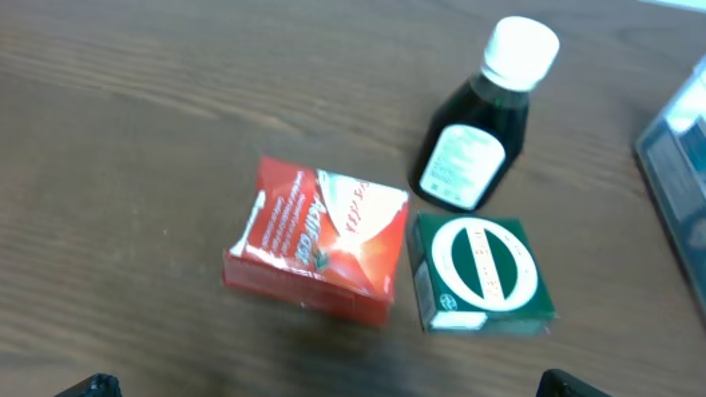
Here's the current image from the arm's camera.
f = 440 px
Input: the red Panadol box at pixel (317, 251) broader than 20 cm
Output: no
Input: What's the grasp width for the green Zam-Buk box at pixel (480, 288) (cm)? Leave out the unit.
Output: 6.6
